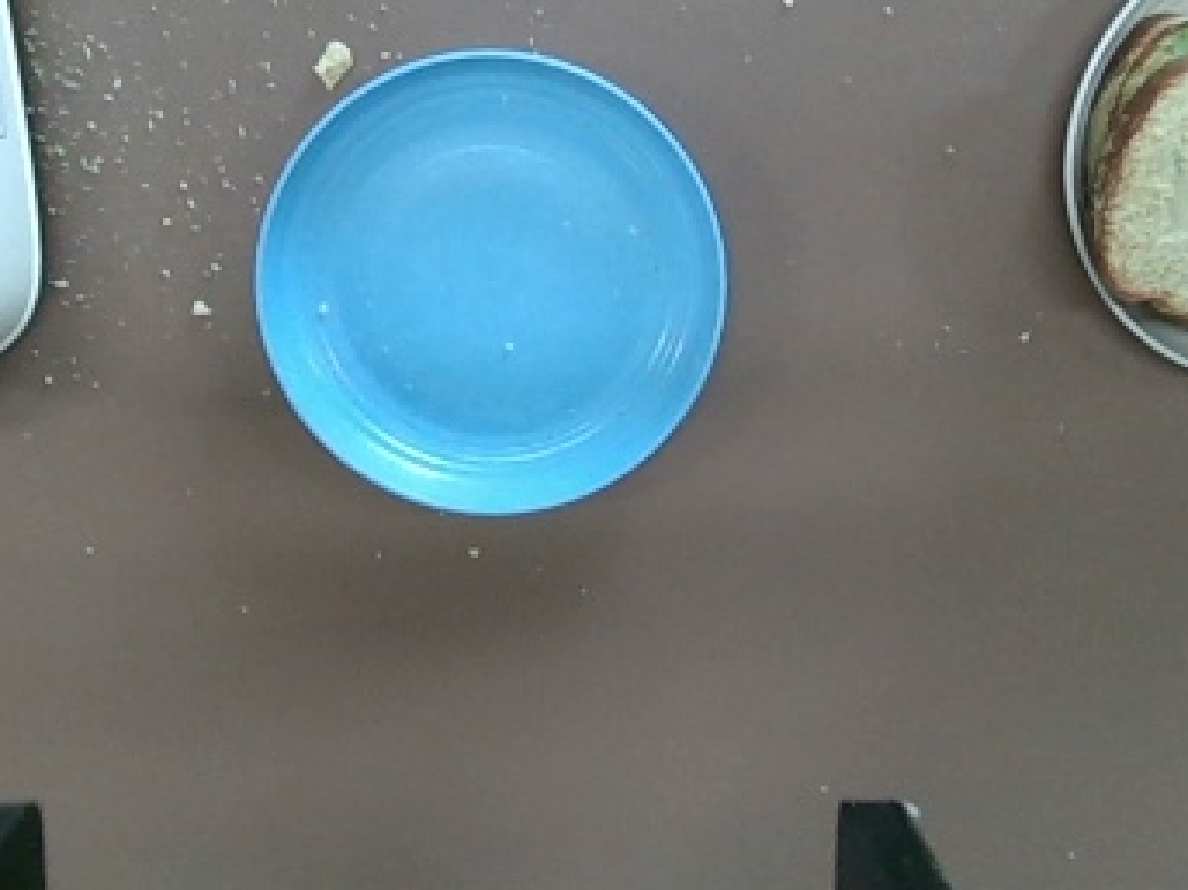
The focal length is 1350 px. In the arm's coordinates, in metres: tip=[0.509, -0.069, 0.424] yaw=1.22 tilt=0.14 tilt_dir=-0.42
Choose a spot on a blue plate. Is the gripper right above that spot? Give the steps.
Blue plate: at (493, 257)
Where the gripper would land: (515, 247)
Error right in the image: about -0.009 m
Error up in the image: about -0.004 m
Image right, in the arm's axes = (cos(yaw), sin(yaw)) = (cos(1.22), sin(1.22)) = (0.344, 0.939)
Image up, in the arm's axes = (-sin(yaw), cos(yaw)) = (-0.939, 0.344)
Move = error right * image right + error up * image up = -0.009 * (0.344, 0.939) + (-0.004) * (-0.939, 0.344) = (0.001, -0.010) m
Goal = tip + move = (0.509, -0.069) + (0.001, -0.010) = (0.510, -0.079) m
Length of the move = sqrt(0.001^2 + (-0.010)^2) = 0.010 m
Lined up (within 0.02 m)? 0.010 < 0.02, so yes
